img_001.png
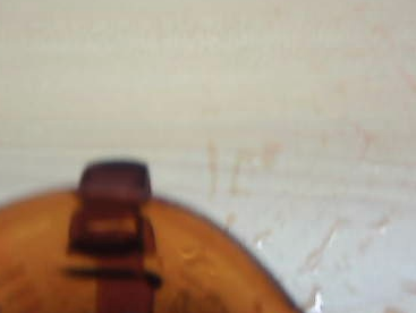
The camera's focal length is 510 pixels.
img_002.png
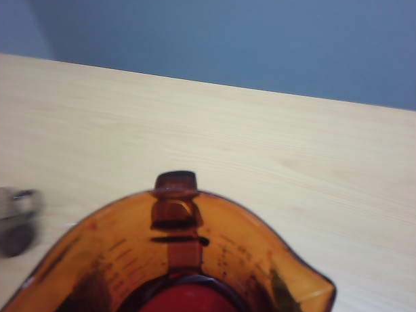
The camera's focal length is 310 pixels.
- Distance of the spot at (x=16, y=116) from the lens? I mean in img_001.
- 16.7 cm
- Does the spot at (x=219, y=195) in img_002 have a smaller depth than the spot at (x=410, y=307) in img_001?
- no
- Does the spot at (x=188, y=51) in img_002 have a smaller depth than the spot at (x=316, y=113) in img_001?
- no
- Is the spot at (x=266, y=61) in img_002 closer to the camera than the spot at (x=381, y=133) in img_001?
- no
